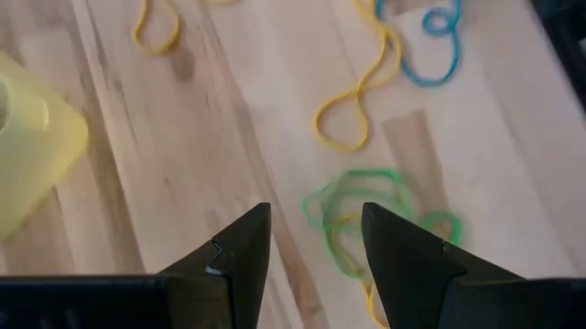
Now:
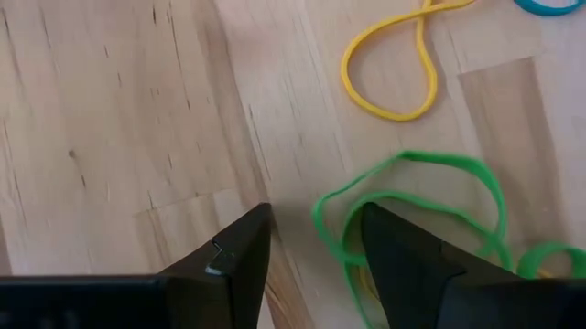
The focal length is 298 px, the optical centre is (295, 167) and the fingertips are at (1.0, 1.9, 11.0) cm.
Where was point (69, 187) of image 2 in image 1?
[166, 201]
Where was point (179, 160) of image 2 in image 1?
[225, 180]
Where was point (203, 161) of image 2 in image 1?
[239, 180]
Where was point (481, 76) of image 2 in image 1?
[394, 122]
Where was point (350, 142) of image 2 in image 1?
[321, 165]
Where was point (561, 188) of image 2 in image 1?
[443, 183]
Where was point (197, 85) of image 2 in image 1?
[233, 139]
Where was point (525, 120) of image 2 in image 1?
[420, 145]
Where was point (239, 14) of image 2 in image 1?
[256, 102]
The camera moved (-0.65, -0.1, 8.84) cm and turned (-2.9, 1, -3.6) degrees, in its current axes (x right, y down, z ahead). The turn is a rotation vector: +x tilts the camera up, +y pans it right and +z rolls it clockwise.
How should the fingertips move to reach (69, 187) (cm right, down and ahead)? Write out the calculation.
In image 1: (166, 201)
Lens distortion: small
Without the rotation = (166, 201) rotated by (2.9, -1, 3.6) degrees = (159, 178)
Shift in x = 159 - 69 = 90 px
Pixels from centre = 159 - 295 = -136 px
Depth = (focal length * move right - pixels from centre * move ahead) / shift = (298 * (-0.65) - (-136) * 8.84) / 90 = (-193.7 - (-1202.24)) / 90 = 1008.54 / 90 = 11.2 cm
Right of the camera = (x - centre x) * depth / focal length = (69 - 295) * 11.2 / 298 = -8.5 cm
Down from the camera = (y - centre y) * depth / focal length = (187 - 167) * 11.2 / 298 = 0.8 cm
Offset = (right, down, depth) - fingertips = (-8.5, 0.8, 11.2) - (1.0, 1.9, 11.0) = (-9.5, -1.1, 0.2) cm
Between the fingers? no
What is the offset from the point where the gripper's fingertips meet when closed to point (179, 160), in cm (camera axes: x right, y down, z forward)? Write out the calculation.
In image 1: (225, 180)
Lens distortion: small
Without the rotation = (225, 180) rotated by (2.9, -1, 3.6) degrees = (219, 160)
Shift in x = 219 - 179 = 40 px
Pixels from centre = 219 - 295 = -76 px
Depth = (focal length * move right - pixels from centre * move ahead) / shift = (298 * (-0.65) - (-76) * 8.84) / 40 = (-193.7 - (-671.84)) / 40 = 478.14 / 40 = 12.0 cm
Right of the camera = (x - centre x) * depth / focal length = (179 - 295) * 12.0 / 298 = -4.7 cm
Down from the camera = (y - centre y) * depth / focal length = (160 - 167) * 12.0 / 298 = -0.3 cm
Offset = (right, down, depth) - fingertips = (-4.7, -0.3, 12.0) - (1.0, 1.9, 11.0) = (-5.7, -2.2, 1.0) cm
Between the fingers? no
